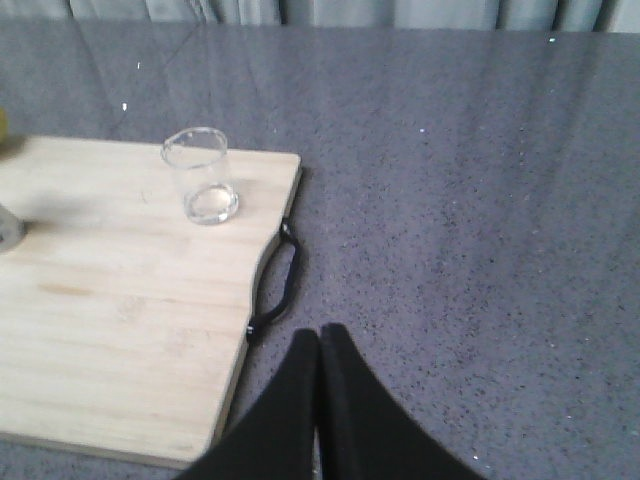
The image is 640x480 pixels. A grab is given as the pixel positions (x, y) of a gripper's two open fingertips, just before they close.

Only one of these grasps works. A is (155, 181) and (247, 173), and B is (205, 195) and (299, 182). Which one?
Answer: A

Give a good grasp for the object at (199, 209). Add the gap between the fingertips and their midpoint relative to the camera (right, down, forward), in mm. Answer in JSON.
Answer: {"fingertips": [[157, 185], [245, 165]], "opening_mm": 71, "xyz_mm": [-97, -44, 393]}

